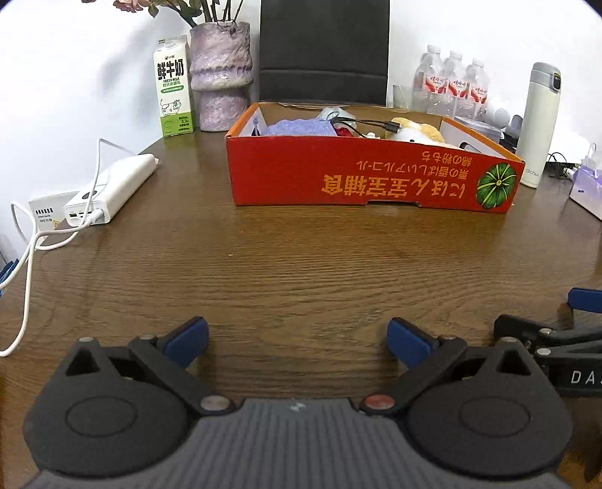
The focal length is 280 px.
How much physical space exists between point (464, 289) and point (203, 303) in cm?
18.1

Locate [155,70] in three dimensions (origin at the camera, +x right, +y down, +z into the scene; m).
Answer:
(-0.296, -0.375, 0.437)

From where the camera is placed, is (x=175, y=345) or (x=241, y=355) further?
(x=241, y=355)

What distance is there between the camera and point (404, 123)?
0.366 m

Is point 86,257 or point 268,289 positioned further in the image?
point 86,257

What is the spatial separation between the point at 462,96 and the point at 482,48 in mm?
175

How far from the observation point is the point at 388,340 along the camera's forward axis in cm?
13.6

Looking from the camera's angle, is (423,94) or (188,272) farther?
(423,94)

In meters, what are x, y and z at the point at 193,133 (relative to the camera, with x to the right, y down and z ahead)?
(-0.222, -0.249, 0.529)

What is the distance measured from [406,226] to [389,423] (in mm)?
214

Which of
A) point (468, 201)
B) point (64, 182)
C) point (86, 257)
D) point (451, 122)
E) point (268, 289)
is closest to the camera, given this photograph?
point (268, 289)

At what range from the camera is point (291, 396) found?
4.85 inches

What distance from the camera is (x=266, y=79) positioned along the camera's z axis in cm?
46.4

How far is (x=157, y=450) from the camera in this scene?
0.040m

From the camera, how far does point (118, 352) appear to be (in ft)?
0.260

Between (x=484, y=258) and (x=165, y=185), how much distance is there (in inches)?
14.10

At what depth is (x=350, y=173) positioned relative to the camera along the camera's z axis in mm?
244

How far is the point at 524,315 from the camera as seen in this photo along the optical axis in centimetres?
15.4

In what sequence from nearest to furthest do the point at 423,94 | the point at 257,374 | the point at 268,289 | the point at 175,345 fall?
1. the point at 175,345
2. the point at 257,374
3. the point at 268,289
4. the point at 423,94

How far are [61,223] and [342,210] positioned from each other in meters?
0.331

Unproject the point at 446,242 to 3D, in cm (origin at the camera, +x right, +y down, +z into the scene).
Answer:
(12.9, -0.8, 22.3)

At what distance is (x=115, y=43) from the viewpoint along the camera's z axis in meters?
0.450

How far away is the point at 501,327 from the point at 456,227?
0.429 ft
